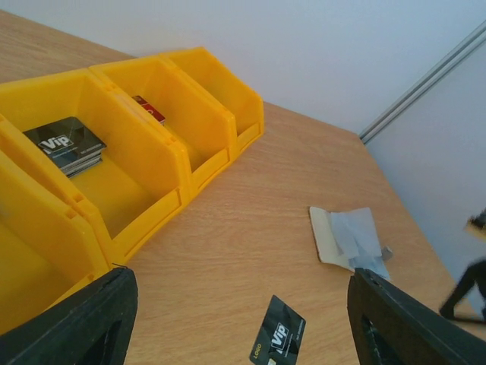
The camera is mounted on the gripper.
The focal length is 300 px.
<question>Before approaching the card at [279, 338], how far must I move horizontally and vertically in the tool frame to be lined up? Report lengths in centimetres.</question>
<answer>Go 4.0 cm right and 23.2 cm down.</answer>
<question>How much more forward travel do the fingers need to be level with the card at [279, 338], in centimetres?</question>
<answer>Something like 15.0 cm.</answer>
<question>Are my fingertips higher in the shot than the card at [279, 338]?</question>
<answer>Yes.</answer>
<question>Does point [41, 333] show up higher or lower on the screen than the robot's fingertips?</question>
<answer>In the image, point [41, 333] appears lower than the robot's fingertips.</answer>
